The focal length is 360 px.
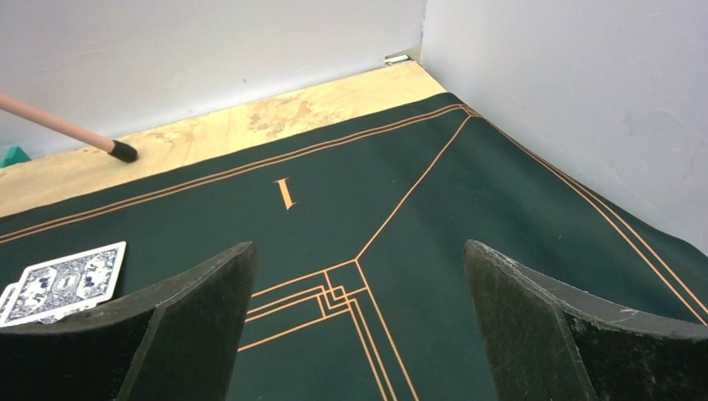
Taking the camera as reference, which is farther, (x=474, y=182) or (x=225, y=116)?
(x=225, y=116)

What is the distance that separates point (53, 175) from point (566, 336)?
513 millimetres

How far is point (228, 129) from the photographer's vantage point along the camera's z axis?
438mm

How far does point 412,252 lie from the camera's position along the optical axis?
0.302m

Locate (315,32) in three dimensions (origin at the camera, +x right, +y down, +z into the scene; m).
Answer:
(-0.060, -0.228, 0.478)

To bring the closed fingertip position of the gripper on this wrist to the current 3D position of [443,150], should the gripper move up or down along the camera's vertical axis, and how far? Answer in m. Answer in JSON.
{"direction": "up", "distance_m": 0.084}

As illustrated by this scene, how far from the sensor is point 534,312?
8.9 centimetres

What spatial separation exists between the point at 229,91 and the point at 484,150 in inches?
13.45

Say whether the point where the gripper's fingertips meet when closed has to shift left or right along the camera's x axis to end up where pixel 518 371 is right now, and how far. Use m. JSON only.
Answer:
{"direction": "right", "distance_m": 0.045}

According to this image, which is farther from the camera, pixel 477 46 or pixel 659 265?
pixel 477 46

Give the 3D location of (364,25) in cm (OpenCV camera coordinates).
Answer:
(0.5, -24.6, 49.4)

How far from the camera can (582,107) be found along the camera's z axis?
32.4cm

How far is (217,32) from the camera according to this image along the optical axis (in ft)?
1.425

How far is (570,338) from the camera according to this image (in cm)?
7.4

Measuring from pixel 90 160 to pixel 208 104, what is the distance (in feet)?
0.506

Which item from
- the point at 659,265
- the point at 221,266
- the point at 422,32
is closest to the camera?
the point at 221,266

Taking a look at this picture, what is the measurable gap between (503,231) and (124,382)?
292 millimetres

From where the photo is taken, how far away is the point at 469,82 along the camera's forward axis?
0.469 metres

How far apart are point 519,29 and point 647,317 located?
0.362m

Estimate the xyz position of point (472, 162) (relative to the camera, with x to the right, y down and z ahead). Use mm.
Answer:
(115, -44, 370)

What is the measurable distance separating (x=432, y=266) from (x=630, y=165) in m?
0.188

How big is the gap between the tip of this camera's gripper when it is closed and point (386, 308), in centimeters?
13.4

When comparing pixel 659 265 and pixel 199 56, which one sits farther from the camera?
pixel 199 56

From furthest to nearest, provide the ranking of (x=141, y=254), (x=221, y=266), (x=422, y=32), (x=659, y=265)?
(x=422, y=32) → (x=141, y=254) → (x=659, y=265) → (x=221, y=266)

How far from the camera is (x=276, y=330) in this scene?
0.266m

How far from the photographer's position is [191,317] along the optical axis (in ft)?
0.307

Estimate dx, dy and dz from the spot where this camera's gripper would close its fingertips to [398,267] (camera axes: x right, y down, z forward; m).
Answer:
(0.033, 0.024, 0.146)
